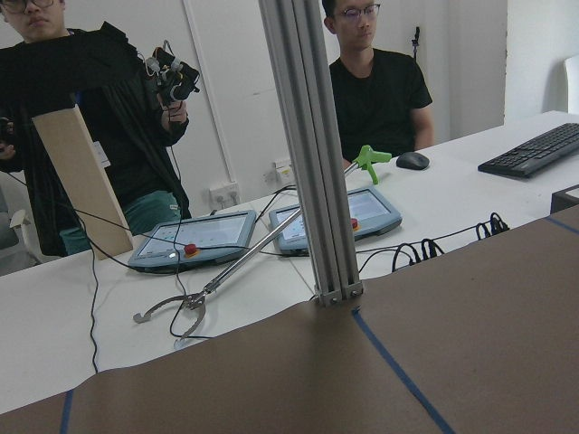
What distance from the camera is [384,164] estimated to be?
139.1cm

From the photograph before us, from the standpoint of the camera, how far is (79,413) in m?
0.525

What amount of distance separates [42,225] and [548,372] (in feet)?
4.656

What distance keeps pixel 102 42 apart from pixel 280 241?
606mm

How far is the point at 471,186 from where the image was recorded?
3.682 ft

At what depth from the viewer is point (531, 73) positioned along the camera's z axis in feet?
7.116

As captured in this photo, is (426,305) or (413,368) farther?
(426,305)

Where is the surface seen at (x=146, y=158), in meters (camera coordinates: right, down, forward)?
(-0.487, -0.206, 1.425)

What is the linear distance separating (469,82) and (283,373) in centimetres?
230.5

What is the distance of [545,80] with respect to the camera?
2.215m

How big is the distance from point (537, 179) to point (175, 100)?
3.209 feet

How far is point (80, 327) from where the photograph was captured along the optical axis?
0.877m

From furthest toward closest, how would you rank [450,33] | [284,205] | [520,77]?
[450,33], [520,77], [284,205]

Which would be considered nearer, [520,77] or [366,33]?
[366,33]

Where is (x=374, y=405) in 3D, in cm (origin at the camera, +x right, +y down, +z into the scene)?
(9.4, 20.5, 46.3)

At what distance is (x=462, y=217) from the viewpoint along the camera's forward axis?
3.249 feet

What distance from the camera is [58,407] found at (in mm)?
541

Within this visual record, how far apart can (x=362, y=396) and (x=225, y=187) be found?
7.139 ft

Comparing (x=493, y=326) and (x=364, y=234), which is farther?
(x=364, y=234)

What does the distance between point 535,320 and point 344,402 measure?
26.7 centimetres

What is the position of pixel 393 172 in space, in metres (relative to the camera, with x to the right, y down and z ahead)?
(0.321, -0.147, 1.310)

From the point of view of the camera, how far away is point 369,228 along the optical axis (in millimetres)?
957

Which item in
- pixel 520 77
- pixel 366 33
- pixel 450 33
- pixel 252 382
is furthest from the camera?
pixel 450 33
